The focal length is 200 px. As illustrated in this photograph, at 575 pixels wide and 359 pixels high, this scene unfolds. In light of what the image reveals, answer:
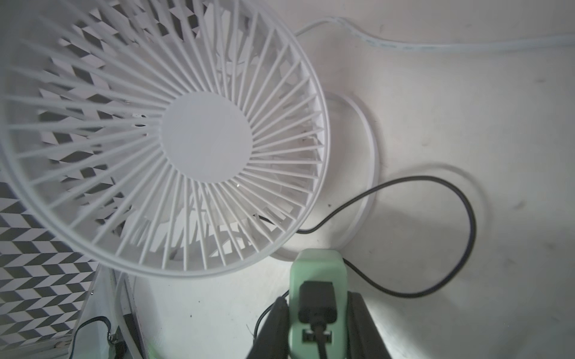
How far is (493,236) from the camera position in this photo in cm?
9.9

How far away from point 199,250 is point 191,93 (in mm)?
74

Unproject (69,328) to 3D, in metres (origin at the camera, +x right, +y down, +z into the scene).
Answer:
(-0.570, 0.340, 0.508)

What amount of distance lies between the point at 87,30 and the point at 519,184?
0.661 ft

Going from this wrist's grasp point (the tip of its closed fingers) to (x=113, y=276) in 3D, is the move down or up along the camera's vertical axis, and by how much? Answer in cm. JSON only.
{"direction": "down", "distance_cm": 8.6}

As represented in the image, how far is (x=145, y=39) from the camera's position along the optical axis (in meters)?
0.085

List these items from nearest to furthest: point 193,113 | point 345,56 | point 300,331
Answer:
point 300,331, point 193,113, point 345,56

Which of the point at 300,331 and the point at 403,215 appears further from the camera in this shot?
the point at 403,215

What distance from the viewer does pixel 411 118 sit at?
12.8 centimetres

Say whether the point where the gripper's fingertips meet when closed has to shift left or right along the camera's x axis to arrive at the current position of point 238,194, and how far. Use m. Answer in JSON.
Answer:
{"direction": "left", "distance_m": 0.035}

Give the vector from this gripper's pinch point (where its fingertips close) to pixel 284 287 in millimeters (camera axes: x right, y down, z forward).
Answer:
(-13, 26, 67)

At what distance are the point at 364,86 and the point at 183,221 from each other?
0.480ft

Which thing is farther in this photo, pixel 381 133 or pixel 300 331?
pixel 381 133

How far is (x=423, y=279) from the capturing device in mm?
113

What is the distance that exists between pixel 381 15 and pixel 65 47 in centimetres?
18.7

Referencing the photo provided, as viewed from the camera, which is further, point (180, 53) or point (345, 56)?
point (345, 56)

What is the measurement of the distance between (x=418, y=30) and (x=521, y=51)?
0.057 metres

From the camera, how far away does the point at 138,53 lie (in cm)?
8.7

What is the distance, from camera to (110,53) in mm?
84

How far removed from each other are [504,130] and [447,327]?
0.099 metres

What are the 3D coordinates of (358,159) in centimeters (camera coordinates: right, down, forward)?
(4.6, -1.7, 14.3)

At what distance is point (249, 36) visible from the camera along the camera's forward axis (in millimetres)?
93

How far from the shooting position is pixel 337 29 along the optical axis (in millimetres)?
173

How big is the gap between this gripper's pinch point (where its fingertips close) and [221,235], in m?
0.055

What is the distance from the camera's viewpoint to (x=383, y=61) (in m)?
0.145

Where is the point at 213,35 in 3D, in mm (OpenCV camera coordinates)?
(-37, -63, 92)

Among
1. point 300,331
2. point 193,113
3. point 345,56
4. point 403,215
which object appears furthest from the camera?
point 345,56
